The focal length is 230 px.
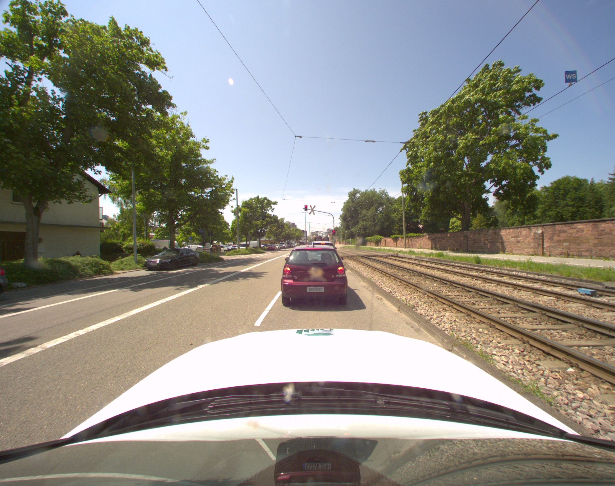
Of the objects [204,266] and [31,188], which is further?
[204,266]

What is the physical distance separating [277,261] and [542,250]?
1816 cm

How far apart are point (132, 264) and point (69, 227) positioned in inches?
270

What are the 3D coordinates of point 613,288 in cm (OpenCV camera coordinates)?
(864, 133, 660)

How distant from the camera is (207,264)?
67.9 feet

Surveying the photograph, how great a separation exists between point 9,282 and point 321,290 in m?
10.2

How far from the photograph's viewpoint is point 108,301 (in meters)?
6.33

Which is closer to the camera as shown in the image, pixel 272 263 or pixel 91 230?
pixel 272 263

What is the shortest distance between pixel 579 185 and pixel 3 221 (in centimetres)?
9354

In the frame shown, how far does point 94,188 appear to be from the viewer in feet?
65.8

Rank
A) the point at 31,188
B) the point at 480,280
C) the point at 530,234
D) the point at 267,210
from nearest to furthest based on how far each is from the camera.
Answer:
the point at 480,280 → the point at 31,188 → the point at 530,234 → the point at 267,210

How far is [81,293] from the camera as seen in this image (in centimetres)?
813

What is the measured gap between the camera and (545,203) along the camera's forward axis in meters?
60.4

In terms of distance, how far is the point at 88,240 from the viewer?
1945 centimetres

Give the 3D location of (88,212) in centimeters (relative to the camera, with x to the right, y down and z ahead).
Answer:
(-1895, -244, 1952)

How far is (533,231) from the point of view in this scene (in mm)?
15439

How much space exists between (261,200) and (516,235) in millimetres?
43397

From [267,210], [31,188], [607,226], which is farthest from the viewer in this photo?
[267,210]

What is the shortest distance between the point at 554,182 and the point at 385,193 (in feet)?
136

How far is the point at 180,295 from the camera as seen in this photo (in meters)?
6.83

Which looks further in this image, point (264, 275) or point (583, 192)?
point (583, 192)

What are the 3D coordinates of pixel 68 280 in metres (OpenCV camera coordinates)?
(-11.68, 1.82, 11.06)

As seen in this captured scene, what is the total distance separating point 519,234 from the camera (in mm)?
16551
